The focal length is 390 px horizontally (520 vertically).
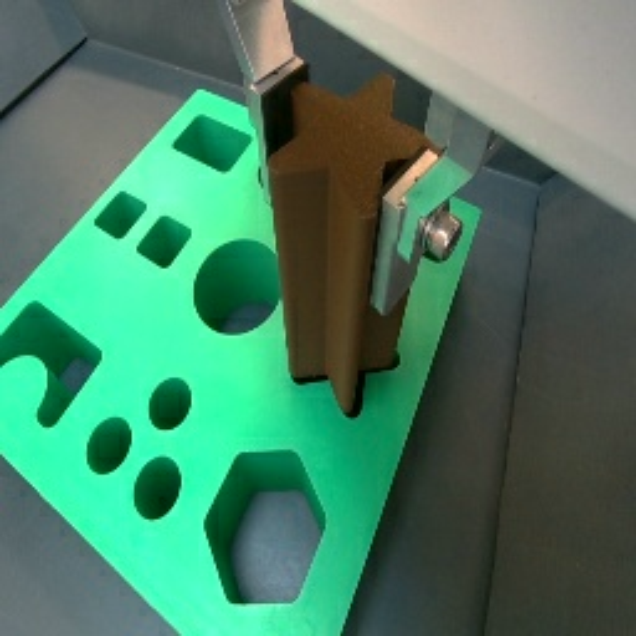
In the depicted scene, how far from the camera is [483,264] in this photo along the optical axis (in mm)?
294

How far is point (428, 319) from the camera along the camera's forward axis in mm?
215

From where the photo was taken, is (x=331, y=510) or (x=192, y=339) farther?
(x=192, y=339)

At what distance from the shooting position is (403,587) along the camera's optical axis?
205mm

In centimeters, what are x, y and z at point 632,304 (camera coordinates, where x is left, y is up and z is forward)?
(-17.5, 0.5, 20.9)

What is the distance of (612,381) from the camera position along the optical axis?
0.651ft

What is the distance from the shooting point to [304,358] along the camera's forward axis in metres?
0.176

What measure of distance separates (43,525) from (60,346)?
8.5cm

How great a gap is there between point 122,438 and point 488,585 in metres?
0.205

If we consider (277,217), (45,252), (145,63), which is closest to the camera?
(277,217)

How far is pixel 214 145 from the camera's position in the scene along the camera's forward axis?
314 mm

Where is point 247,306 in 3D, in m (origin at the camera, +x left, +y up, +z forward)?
(0.046, 0.006, 0.279)

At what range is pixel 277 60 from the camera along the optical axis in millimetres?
139

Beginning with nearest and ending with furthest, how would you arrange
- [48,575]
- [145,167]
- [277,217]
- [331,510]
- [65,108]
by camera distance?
[277,217], [331,510], [48,575], [145,167], [65,108]

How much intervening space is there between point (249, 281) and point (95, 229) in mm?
104

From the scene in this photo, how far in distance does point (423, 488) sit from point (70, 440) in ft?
0.626

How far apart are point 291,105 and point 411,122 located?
23.5 cm

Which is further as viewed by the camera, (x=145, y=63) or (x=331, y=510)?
(x=145, y=63)

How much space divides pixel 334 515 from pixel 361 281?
87mm

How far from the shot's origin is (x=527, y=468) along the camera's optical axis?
0.696 ft

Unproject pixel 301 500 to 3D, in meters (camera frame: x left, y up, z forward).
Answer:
(0.005, -0.079, 0.224)

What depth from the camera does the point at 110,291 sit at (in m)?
0.231

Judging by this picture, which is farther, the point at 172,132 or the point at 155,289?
the point at 172,132
